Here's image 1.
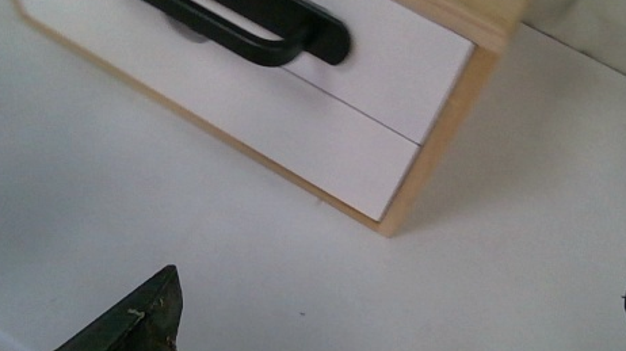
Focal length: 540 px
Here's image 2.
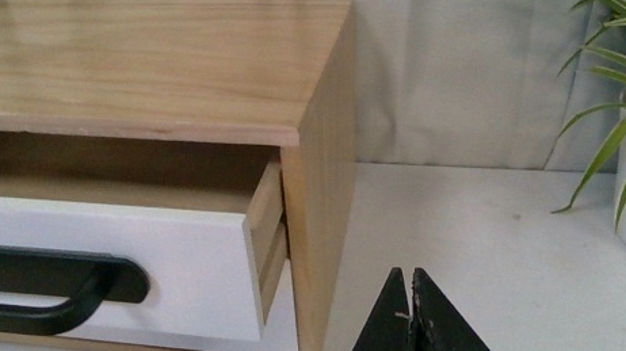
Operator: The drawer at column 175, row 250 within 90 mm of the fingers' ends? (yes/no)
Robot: No
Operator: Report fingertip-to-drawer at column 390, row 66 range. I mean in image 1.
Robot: ~178 mm
